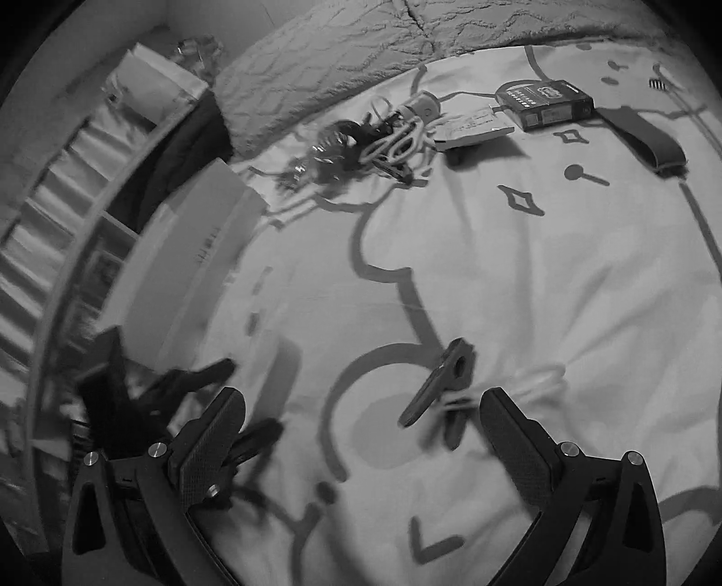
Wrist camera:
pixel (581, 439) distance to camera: 80 mm
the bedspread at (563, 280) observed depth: 117 mm
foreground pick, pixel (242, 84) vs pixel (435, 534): pixel (435, 534)
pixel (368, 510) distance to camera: 116 mm
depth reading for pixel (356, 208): 248 mm
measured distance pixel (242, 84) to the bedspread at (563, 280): 924 mm
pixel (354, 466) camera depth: 134 mm
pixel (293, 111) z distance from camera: 577 mm
